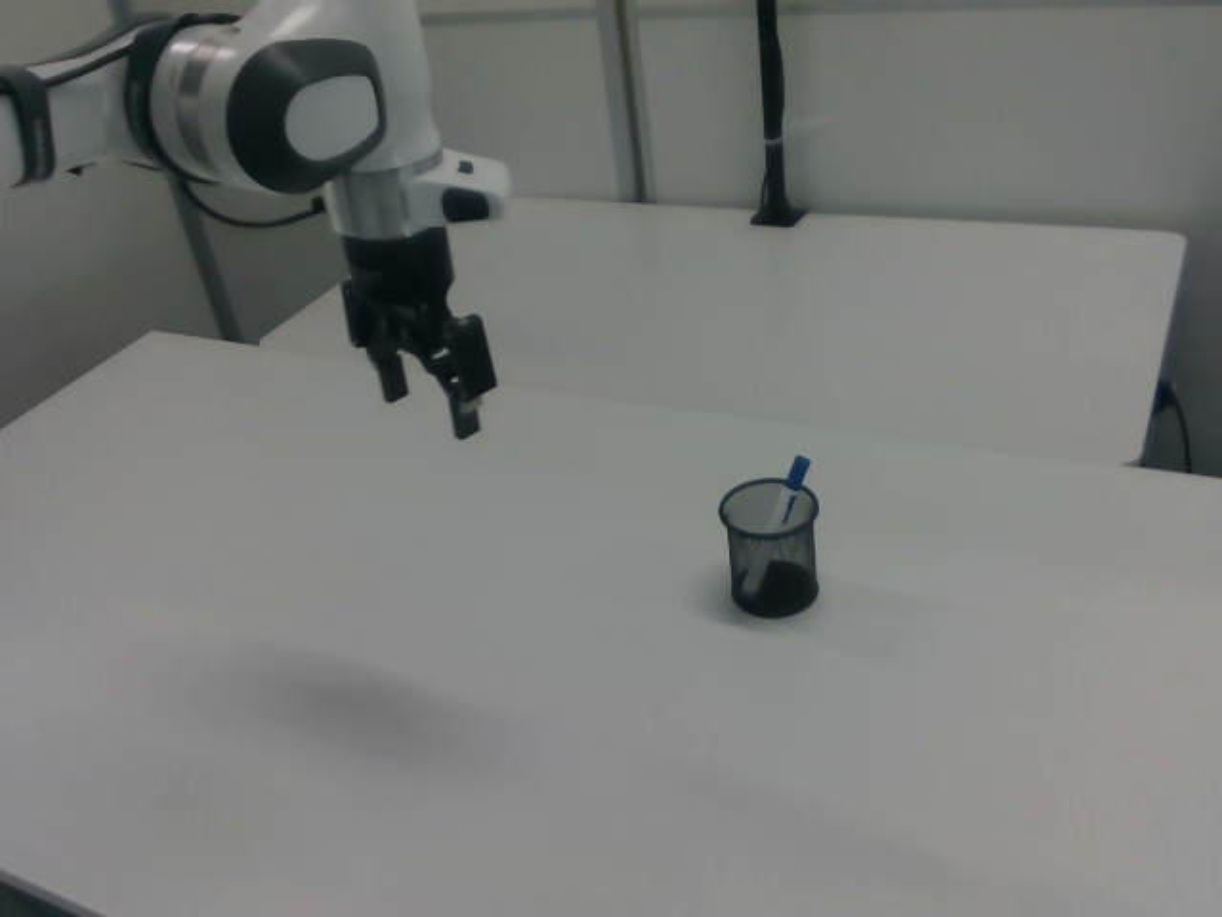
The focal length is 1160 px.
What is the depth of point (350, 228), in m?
0.799
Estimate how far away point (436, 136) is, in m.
0.797
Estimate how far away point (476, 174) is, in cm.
80.1
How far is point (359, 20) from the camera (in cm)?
71.6
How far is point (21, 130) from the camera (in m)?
0.667
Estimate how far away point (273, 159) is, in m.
0.685
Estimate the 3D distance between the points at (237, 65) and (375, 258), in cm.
17.5
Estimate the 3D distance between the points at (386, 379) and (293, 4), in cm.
31.9
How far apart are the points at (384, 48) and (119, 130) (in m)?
0.174
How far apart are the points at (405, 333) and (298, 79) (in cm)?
22.4
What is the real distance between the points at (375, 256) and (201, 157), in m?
0.143
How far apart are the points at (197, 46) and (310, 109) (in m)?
0.080
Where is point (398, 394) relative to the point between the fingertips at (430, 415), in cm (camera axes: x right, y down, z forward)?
-3.1, -1.8, 2.5
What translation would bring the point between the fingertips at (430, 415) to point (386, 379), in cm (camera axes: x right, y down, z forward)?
-3.7, -3.0, 1.1
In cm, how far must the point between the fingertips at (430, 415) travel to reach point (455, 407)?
5.8
